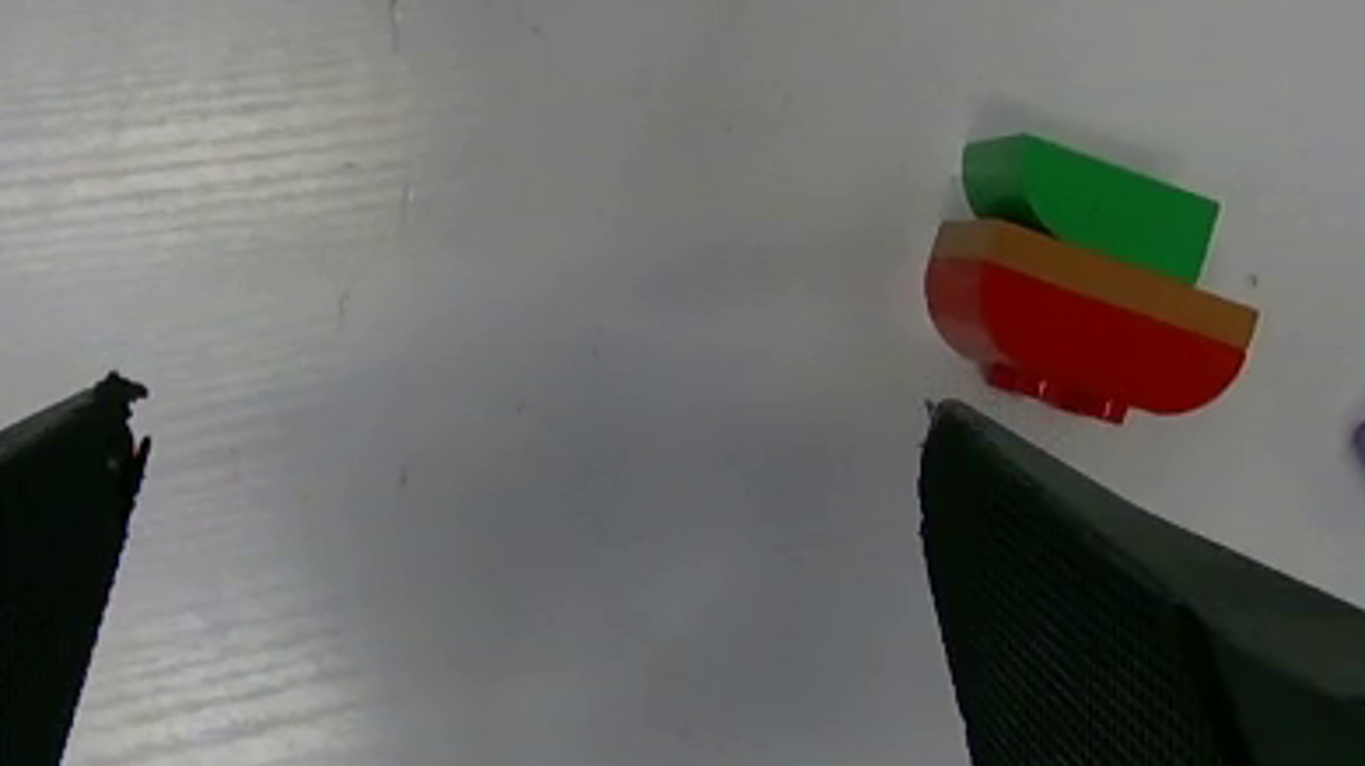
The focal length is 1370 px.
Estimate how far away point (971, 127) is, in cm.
32.0
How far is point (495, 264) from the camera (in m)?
0.308
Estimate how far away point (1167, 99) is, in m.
0.325
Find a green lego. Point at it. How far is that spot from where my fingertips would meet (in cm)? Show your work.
Where the fingertips would meet: at (518, 419), depth ≈ 14.9 cm
Green lego: at (1048, 187), depth ≈ 29.1 cm
Ahead = object depth − fingertip depth = 29.1 − 14.9 = 14.2 cm
Right of the fingertips ≈ 10.7 cm
Down from the fingertips ≈ -3.3 cm
Distance = √(ahead² + right² + down²) = √(14.2² + 10.7² + (-3.3)²) = 18.1 cm
